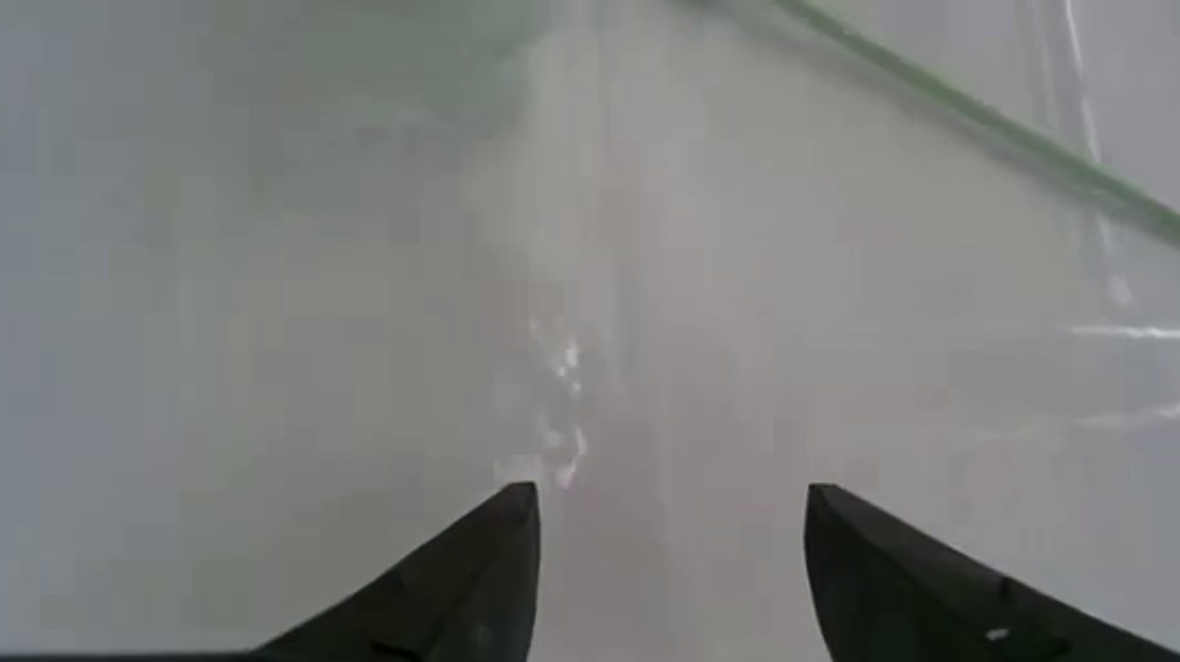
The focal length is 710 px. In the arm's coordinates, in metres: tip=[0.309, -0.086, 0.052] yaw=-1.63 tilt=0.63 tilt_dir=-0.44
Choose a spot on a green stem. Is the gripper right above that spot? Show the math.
Green stem: at (1036, 151)
Going straight down, the gripper lands at: (580, 528)
Gap right in the image: about 0.150 m
Gap up in the image: about 0.123 m
Image right, in the arm's axes = (cos(yaw), sin(yaw)) = (cos(-1.63), sin(-1.63)) = (-0.059, -0.998)
Image up, in the arm's axes = (-sin(yaw), cos(yaw)) = (0.998, -0.059)
Move = gap right * image right + gap up * image up = 0.150 * (-0.059, -0.998) + 0.123 * (0.998, -0.059) = (0.114, -0.157) m
New position = tip + move = (0.309, -0.086) + (0.114, -0.157) = (0.423, -0.243) m
Length of the move = sqrt(0.114^2 + (-0.157)^2) = 0.194 m
Lined up (within 0.02 m)? 0.194 >= 0.02, so no
